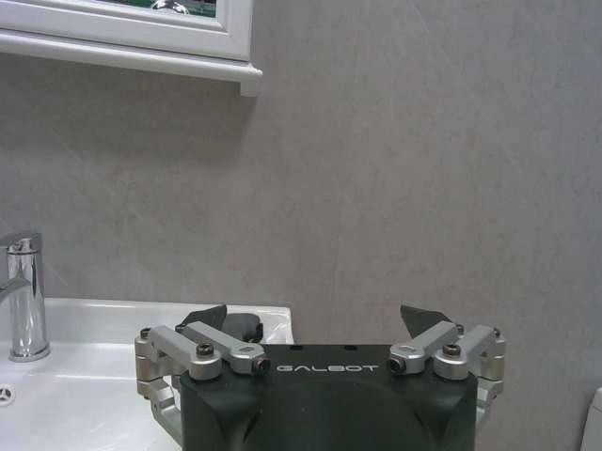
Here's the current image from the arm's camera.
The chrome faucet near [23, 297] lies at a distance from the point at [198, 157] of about 32.6 centimetres.
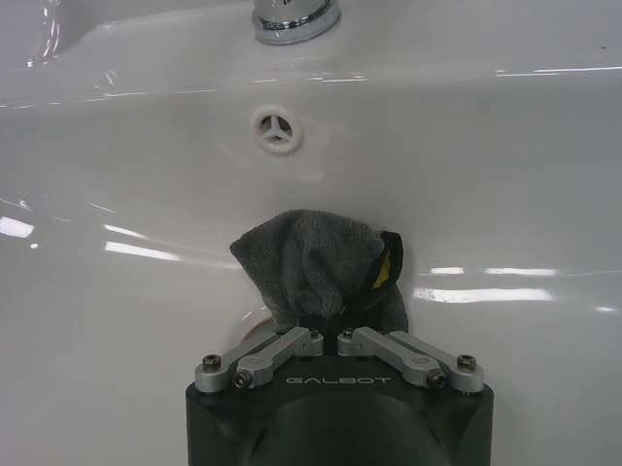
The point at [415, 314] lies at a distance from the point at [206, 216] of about 14.4 centimetres.
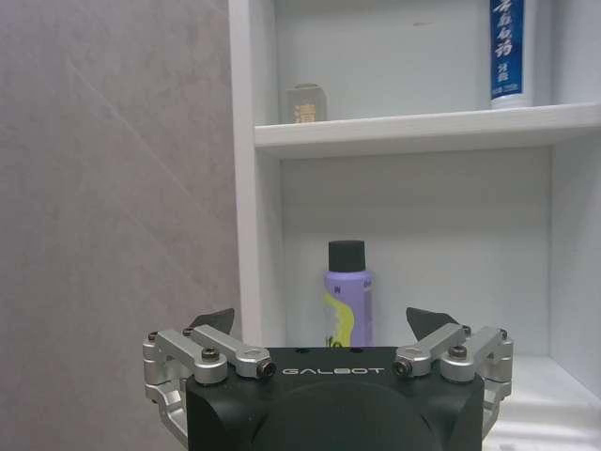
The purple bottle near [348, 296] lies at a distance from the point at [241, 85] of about 20.0 centimetres.
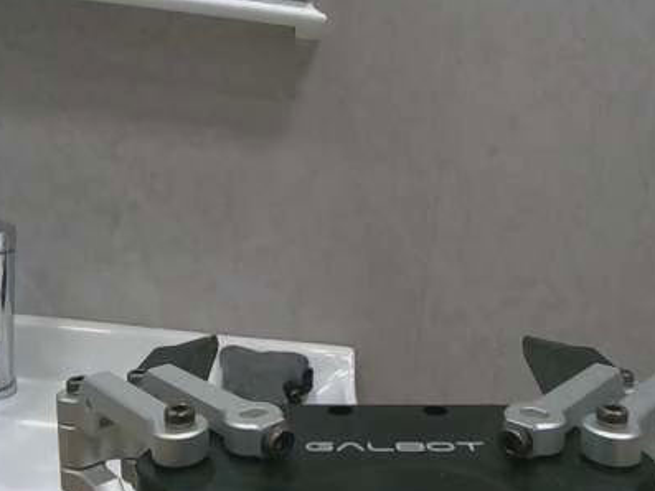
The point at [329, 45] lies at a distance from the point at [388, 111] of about 10.2 centimetres.
